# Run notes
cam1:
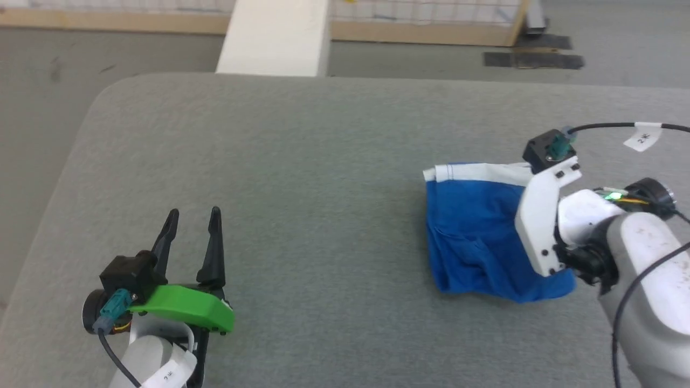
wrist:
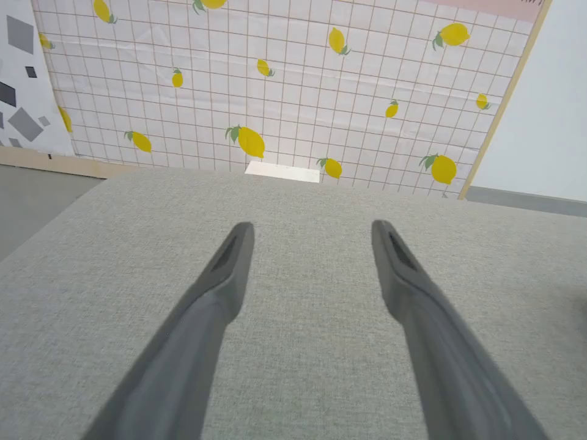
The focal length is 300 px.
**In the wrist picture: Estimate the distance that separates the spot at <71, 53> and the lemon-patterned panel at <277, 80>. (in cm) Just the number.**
56.8

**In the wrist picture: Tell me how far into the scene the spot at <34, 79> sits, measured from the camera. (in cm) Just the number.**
83.5

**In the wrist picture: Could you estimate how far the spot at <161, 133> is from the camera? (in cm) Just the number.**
91.9

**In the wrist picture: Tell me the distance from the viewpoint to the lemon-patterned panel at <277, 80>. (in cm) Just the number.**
80.1

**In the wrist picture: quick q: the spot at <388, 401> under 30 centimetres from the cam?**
yep

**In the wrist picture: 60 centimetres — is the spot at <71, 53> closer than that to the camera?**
nope

